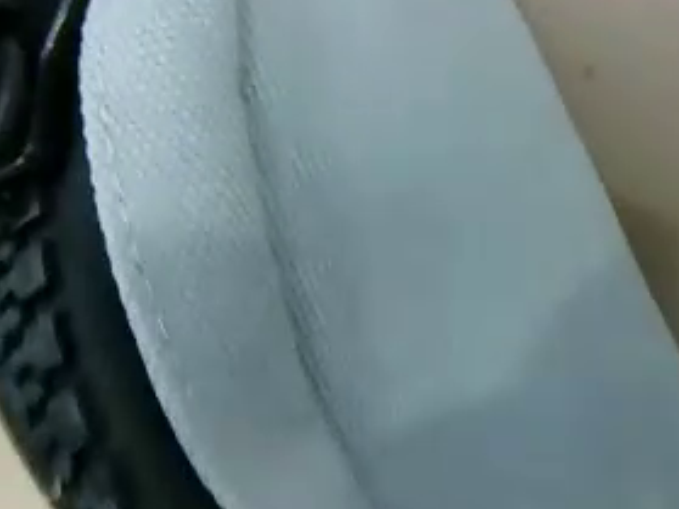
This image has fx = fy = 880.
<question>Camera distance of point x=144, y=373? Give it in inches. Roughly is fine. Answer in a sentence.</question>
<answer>Point x=144, y=373 is at a depth of 4 inches.</answer>
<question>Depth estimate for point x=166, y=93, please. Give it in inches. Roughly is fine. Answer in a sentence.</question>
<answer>Point x=166, y=93 lies at roughly 4 inches from the camera.</answer>
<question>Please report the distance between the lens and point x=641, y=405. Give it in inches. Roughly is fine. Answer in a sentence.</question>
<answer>From the viewpoint of this photo, point x=641, y=405 is 5 inches away.</answer>
